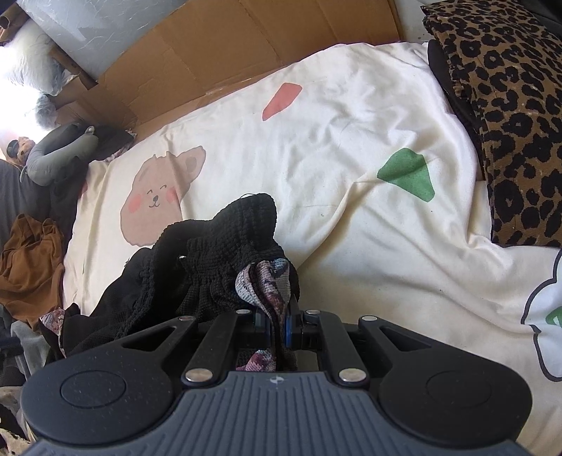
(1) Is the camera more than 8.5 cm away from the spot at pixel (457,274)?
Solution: Yes
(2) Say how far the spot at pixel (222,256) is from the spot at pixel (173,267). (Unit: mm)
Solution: The 3D distance between the spot at pixel (222,256) and the spot at pixel (173,267) comes to 52 mm.
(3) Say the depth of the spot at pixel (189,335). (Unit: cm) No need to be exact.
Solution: Along the camera's viewing axis, the spot at pixel (189,335) is 8 cm out.
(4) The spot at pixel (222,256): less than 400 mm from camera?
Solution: Yes
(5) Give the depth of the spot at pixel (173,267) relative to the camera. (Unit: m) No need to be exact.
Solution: Relative to the camera, the spot at pixel (173,267) sits at a depth of 0.18 m.
